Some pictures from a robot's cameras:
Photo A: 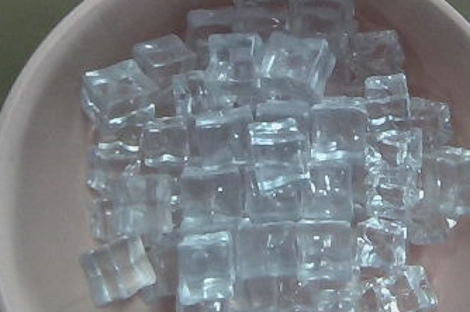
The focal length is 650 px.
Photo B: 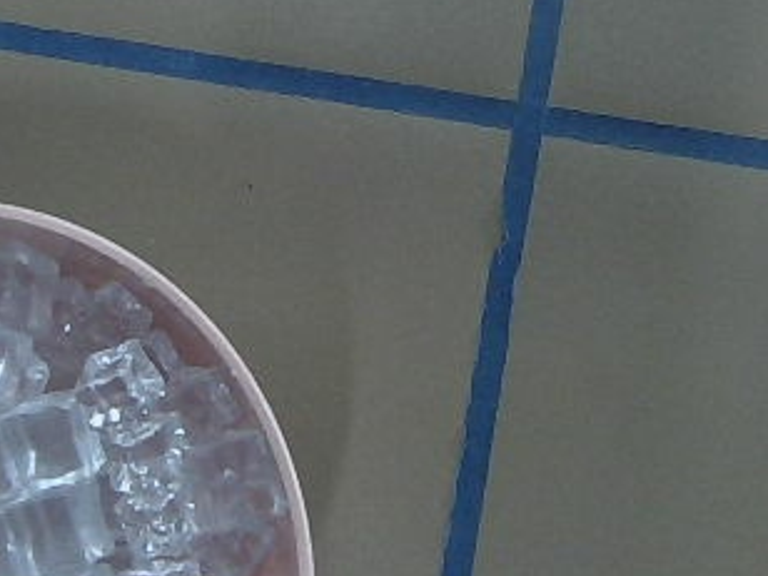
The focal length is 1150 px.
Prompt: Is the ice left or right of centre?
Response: Left.

